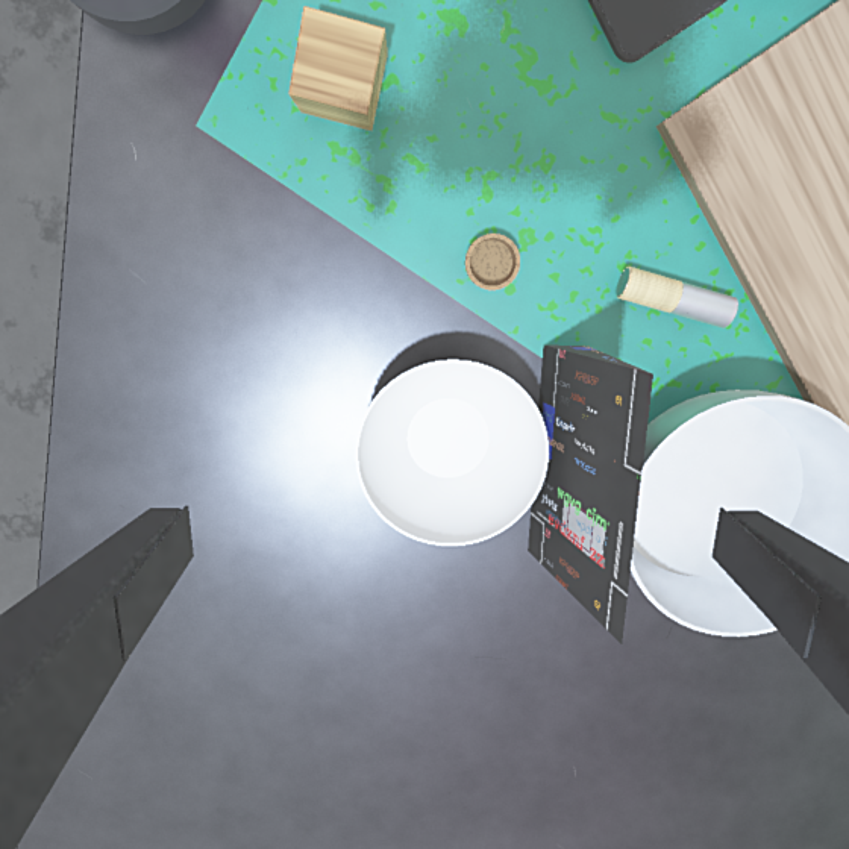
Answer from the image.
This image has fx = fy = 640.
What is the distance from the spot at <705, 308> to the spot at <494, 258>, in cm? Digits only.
12.1
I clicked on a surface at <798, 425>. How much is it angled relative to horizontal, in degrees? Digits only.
70
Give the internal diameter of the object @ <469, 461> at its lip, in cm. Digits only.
10.4
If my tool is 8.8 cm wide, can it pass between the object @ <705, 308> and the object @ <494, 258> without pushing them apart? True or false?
False
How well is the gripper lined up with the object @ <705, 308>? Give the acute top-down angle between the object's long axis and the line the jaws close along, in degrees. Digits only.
15
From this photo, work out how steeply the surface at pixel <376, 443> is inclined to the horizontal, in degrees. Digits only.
52
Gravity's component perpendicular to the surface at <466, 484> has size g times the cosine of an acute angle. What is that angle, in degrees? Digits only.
39
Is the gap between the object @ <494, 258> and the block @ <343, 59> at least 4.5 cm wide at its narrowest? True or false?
True
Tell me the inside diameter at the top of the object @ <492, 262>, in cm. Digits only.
2.6
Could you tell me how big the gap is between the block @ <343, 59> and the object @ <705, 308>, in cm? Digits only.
16.0
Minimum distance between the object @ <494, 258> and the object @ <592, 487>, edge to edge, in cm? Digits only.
4.3
